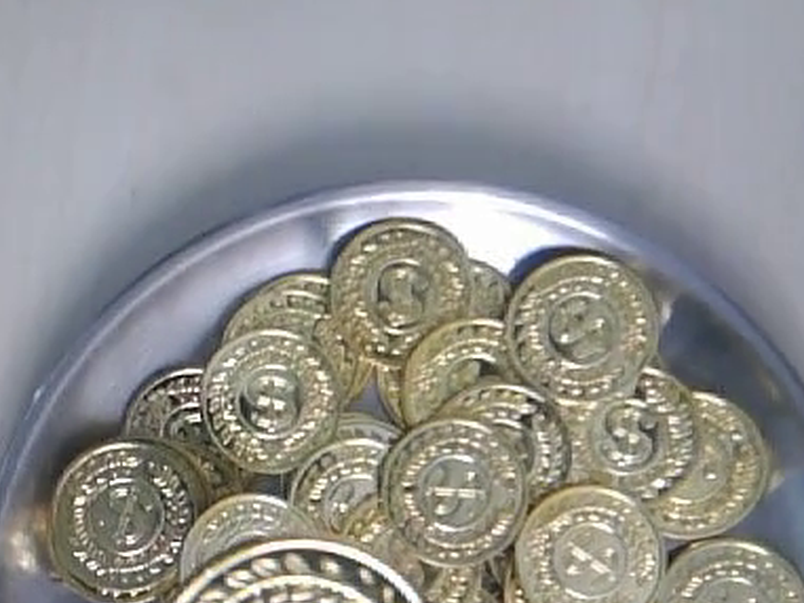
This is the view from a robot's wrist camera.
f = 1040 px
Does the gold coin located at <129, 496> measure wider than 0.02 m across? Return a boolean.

True

